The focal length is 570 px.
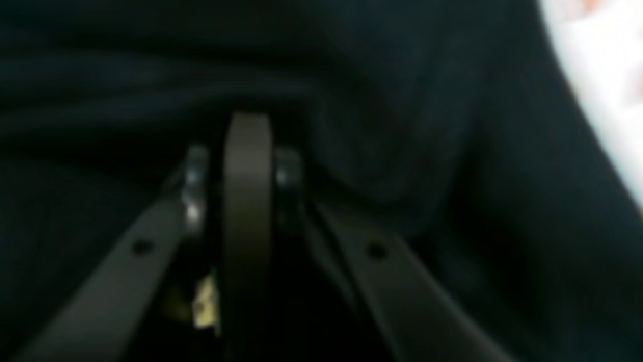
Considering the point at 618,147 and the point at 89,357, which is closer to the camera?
the point at 89,357

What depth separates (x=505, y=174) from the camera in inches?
4.85

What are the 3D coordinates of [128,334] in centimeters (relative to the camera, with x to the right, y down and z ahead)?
(-2.3, 1.8, 6.5)

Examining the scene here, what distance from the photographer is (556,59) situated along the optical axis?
12.9 centimetres

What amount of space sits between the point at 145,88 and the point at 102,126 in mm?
11

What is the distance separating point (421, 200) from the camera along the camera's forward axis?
0.390ft

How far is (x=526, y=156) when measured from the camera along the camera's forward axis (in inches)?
4.84

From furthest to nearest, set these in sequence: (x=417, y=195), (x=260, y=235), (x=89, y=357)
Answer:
(x=417, y=195), (x=260, y=235), (x=89, y=357)

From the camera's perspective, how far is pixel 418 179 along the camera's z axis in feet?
0.39

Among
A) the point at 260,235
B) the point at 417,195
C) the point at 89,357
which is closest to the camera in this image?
the point at 89,357

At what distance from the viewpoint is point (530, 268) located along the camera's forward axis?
0.12 metres

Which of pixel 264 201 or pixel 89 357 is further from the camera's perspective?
pixel 264 201

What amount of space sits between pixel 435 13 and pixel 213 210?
6.1cm

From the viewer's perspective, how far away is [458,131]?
0.12 metres

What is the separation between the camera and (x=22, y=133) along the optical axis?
0.345 feet

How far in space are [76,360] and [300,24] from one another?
7.7 cm

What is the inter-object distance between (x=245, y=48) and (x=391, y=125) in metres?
0.03

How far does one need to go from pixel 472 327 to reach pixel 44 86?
8.7 centimetres

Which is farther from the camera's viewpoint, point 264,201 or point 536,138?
point 536,138

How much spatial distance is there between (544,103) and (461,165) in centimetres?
2.2

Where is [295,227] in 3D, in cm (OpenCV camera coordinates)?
(-0.5, 0.8, 9.4)

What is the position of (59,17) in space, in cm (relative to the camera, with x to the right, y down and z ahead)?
(-5.0, -3.1, 10.6)

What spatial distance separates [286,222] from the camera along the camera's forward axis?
9.5 cm
